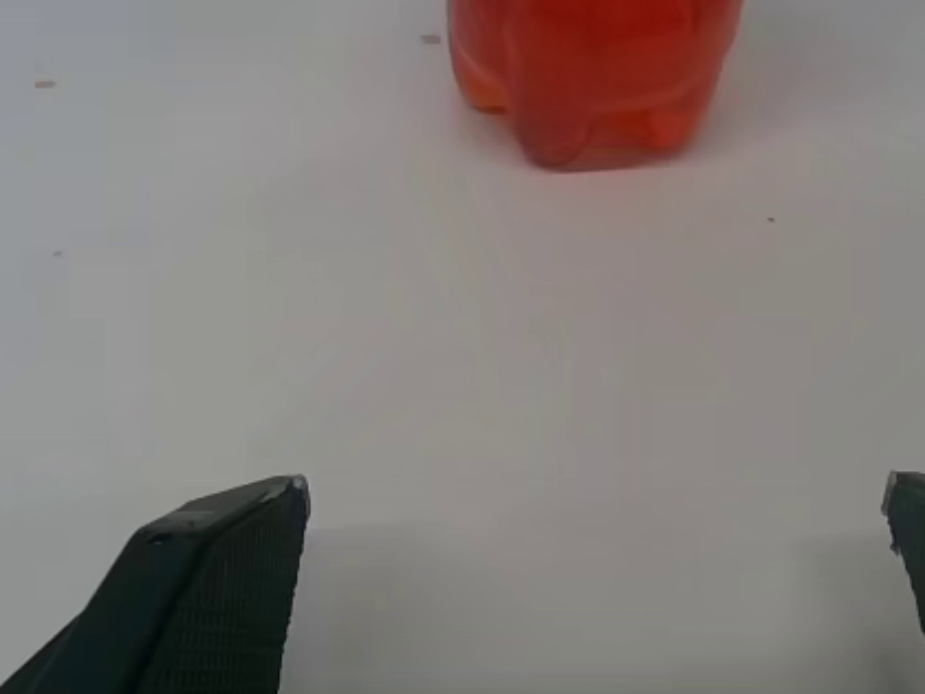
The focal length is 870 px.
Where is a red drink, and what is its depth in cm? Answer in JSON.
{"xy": [597, 16], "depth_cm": 16.2}
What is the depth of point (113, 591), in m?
0.068
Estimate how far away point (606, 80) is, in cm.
17.4
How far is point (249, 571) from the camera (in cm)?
8.2
